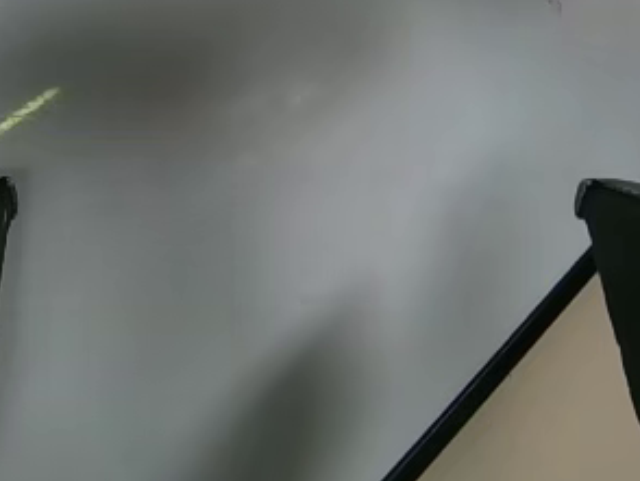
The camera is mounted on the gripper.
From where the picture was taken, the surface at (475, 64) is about 0.15 meters away.
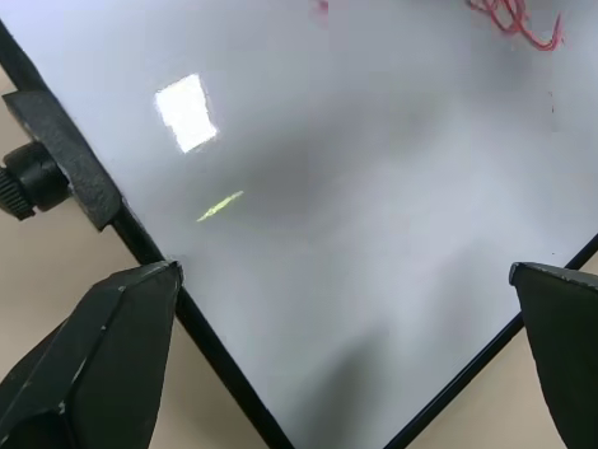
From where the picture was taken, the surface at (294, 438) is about 0.12 meters away.
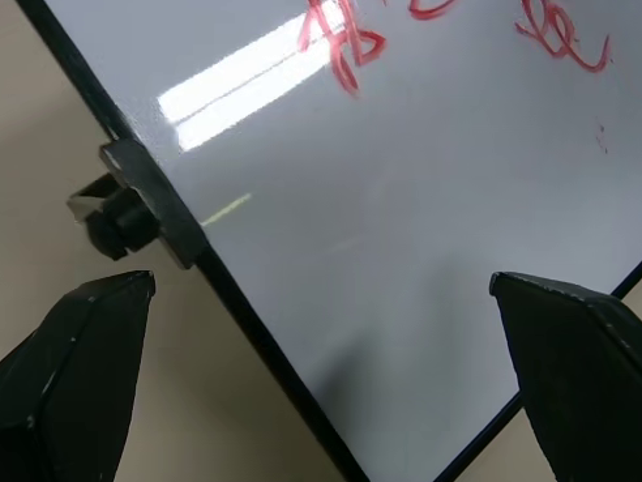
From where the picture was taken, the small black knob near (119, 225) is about 0.10 meters away.
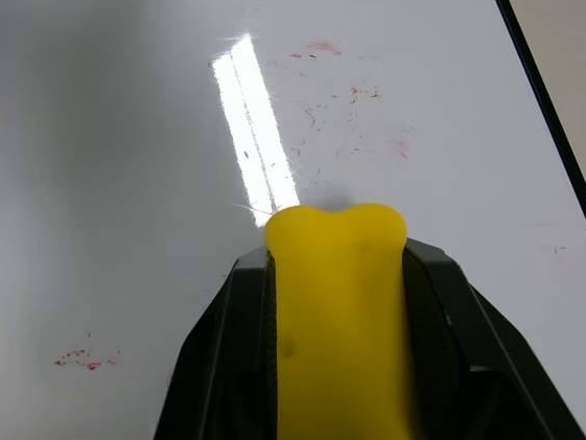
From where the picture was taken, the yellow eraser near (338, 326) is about 0.08 meters away.
